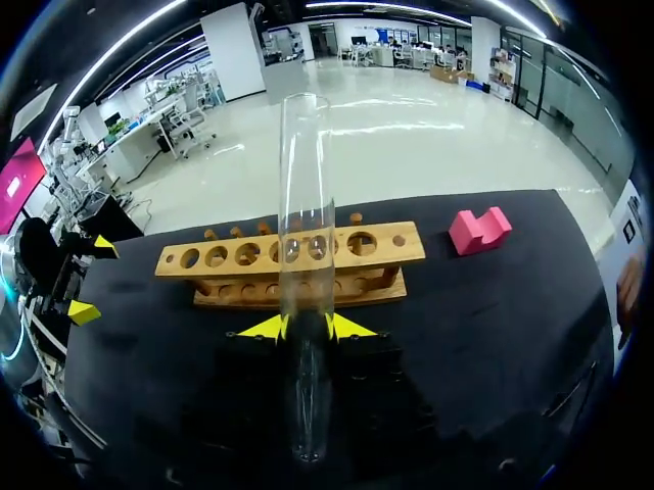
**Is it more than 5 metres from the camera to the surface at 327,92? Write 1 for yes and 0 for no.**
0

**Tell me the distance between the surface at 460,178 and the surface at 377,78. Report lengths in meters.**
3.76 metres

**Between the surface at 460,178 and the surface at 173,124, how much farther out is the latter (meters)?**
0.79 metres

**Estimate the distance between the camera and the surface at 344,177. Report lengths in meters.**
1.64 metres

**quick check: the surface at 464,150 or the surface at 196,229 closer to cam?**
the surface at 196,229

**distance the surface at 196,229 and the surface at 327,92
Report lengths in meters.**
3.80 metres

**How far are the surface at 344,177 and the surface at 464,150 from each other (meters)?**
1.43 metres

**Tell me how far into the scene the surface at 377,78 sits, measured from the camera. Report lengths in meters.**
3.68 metres

